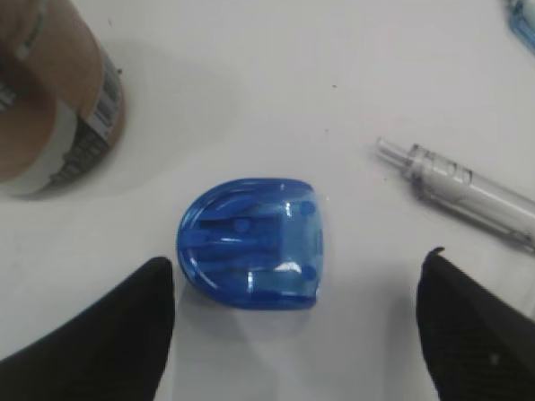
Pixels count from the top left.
(1) Which way does the bottle at (x=60, y=87) travel if it's shoved inward, toward the photo's middle, left or right?
Solution: Right
(2) If this photo were flipped top to bottom, which half would the bottle at (x=60, y=87) appear in, right or left?
Solution: Left
